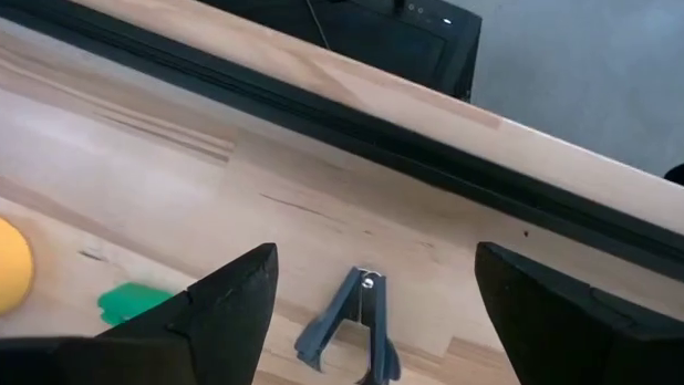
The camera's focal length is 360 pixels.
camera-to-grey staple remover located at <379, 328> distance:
18.0 centimetres.
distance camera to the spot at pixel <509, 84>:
88.7 centimetres.
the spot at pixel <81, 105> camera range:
19.6 centimetres.
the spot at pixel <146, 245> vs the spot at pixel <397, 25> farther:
The spot at pixel <397, 25>.
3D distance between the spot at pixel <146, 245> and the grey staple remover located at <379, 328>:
13.4 centimetres.
